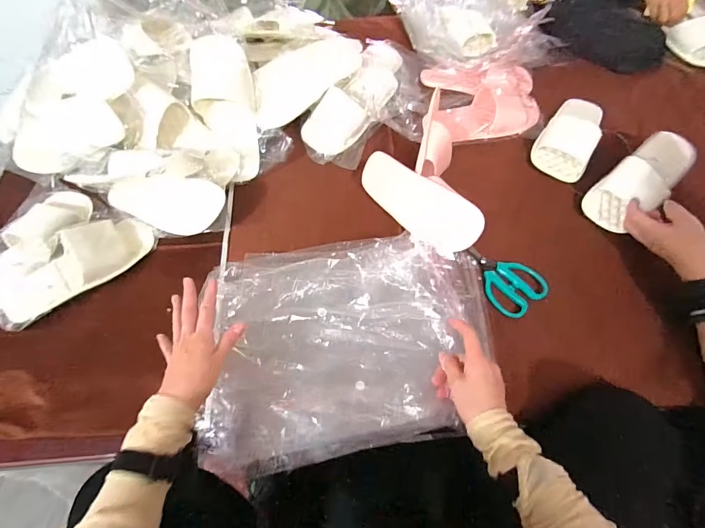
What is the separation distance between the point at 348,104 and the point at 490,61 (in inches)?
12.91

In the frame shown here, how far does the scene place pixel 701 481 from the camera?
636 mm

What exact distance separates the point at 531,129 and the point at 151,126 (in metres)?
0.710

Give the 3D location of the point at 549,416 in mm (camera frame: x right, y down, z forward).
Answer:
(279, 217, 530)

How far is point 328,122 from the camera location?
723 millimetres

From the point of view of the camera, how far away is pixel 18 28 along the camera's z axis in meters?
1.369

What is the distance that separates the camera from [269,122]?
2.368ft

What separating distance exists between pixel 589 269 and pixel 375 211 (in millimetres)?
362

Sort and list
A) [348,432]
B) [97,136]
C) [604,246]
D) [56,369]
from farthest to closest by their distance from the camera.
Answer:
[97,136] > [604,246] > [56,369] > [348,432]

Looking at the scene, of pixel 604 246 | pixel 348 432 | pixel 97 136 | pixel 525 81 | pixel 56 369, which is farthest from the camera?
pixel 525 81

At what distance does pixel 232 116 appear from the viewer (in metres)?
0.715

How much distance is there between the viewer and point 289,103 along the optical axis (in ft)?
2.413

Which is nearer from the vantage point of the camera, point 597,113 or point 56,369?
point 56,369

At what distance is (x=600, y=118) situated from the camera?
73.4 cm

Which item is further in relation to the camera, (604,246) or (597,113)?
(597,113)

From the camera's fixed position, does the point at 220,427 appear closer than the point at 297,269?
Yes

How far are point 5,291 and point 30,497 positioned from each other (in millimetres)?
958

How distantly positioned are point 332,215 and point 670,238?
536 millimetres

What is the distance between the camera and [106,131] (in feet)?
2.296

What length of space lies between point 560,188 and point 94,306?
81.2 cm

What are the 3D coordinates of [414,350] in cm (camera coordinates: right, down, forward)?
(8.6, 12.0, 52.2)

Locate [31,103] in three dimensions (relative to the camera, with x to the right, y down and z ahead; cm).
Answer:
(-54.9, -27.4, 63.9)

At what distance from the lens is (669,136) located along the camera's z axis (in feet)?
2.164
